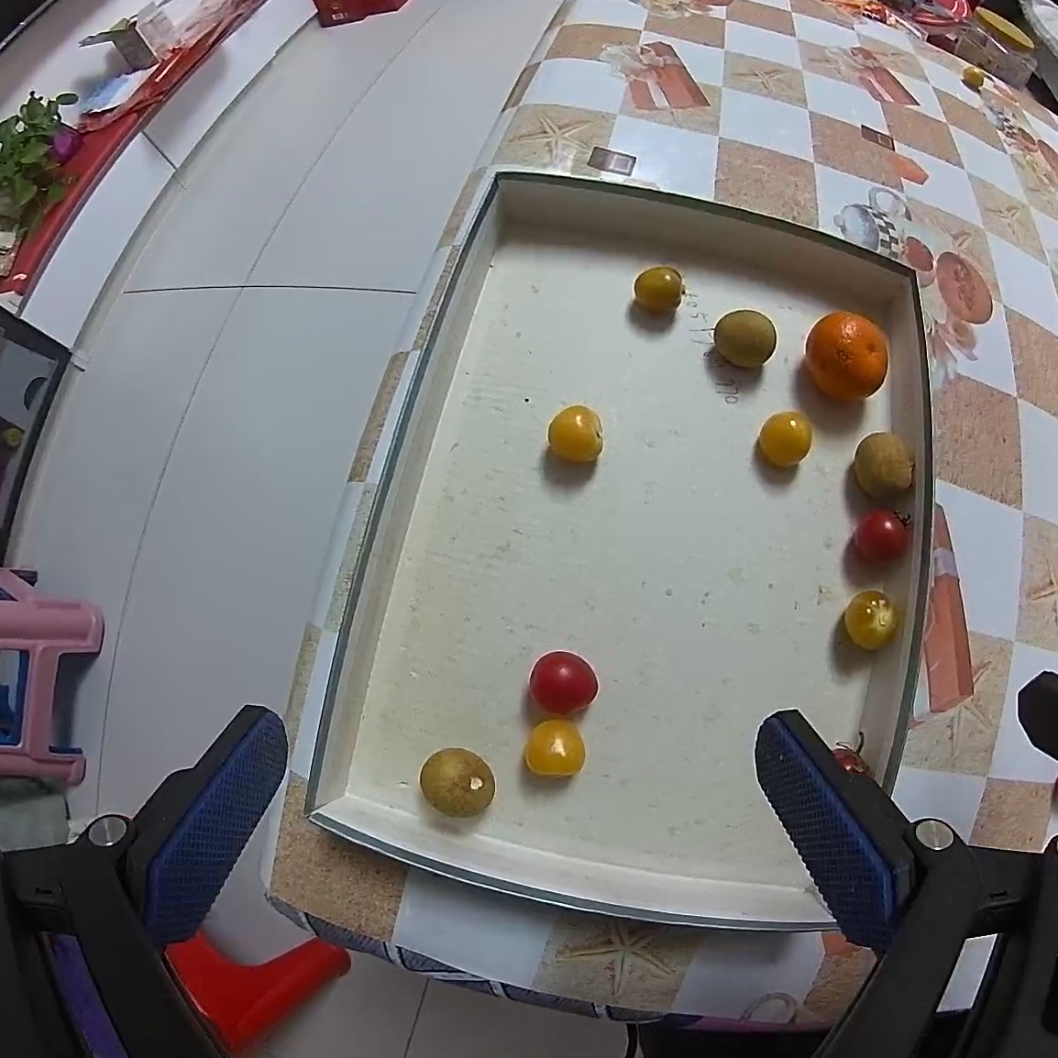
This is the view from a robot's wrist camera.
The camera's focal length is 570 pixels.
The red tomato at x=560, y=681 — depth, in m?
Around 0.20 m.
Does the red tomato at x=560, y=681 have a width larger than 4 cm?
no
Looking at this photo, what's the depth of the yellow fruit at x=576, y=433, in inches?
About 8 in from the camera.
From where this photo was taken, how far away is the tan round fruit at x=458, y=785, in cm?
Depth: 19 cm.
